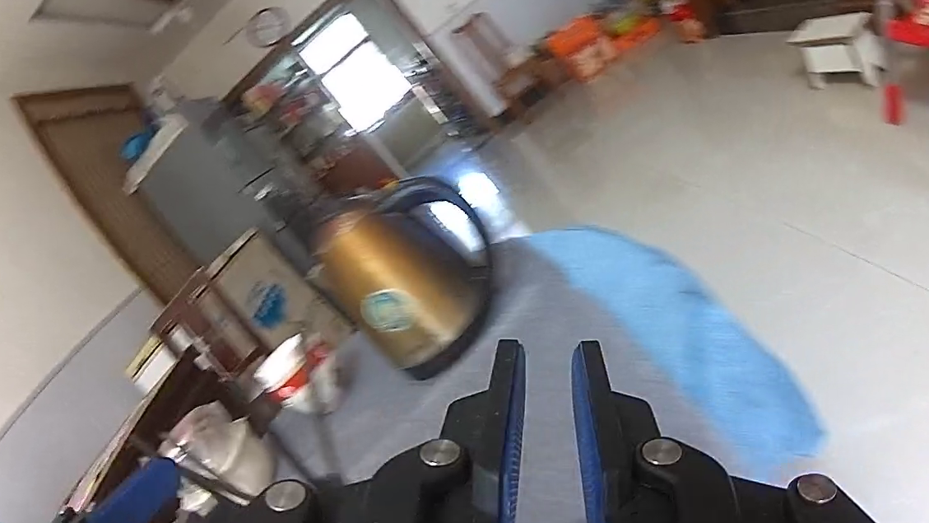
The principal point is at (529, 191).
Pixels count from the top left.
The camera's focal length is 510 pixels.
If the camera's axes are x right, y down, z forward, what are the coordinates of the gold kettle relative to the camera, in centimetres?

[-14.5, 7.5, 55.3]

